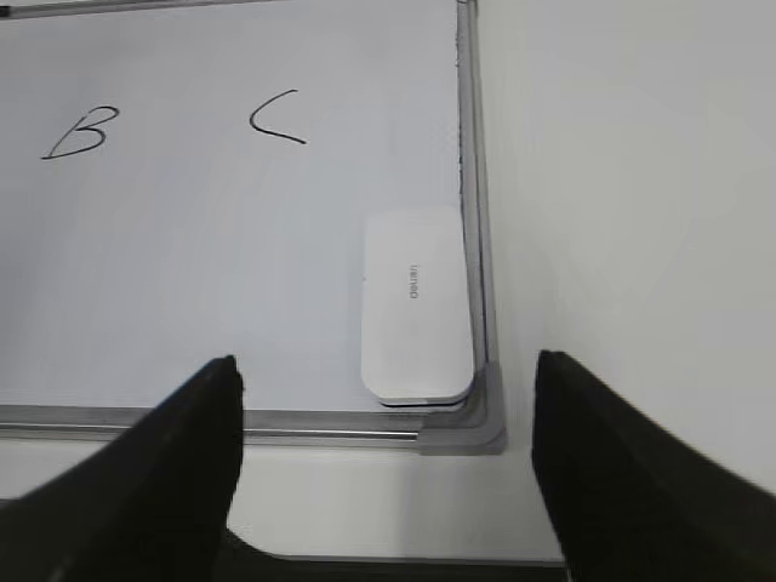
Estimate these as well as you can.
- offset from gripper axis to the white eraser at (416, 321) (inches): 0.9 to the right, 3.8 down
